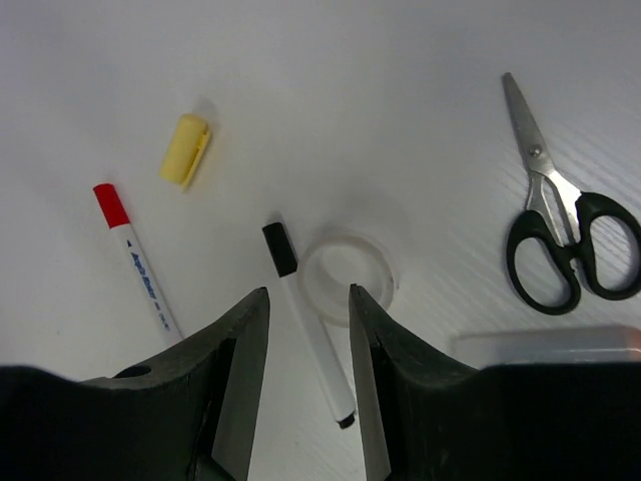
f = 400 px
The surface at (155, 292) is at a depth of 25.8 cm.
The camera's distance to the surface at (77, 157) is greater than its distance to the surface at (603, 203) by 9.1 cm.
The surface at (381, 390) appears at a camera distance of 6.9 cm.
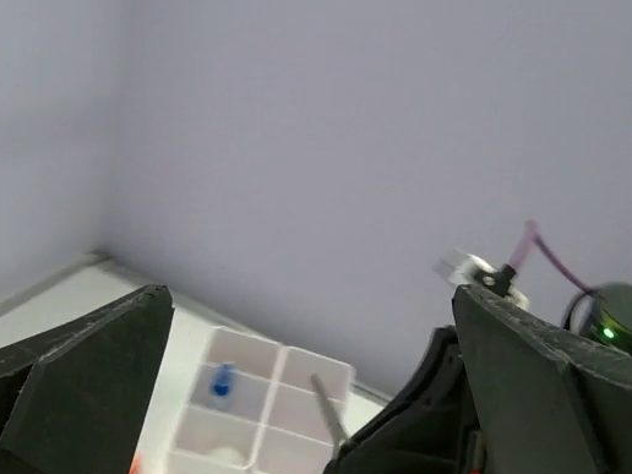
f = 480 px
The surface at (281, 412) is at a depth of 61.4 cm.
The camera's distance to the surface at (517, 298) is greater than its distance to the surface at (130, 412) by 19.0 cm.
The surface at (581, 339) appears at a camera distance of 9.5 cm.
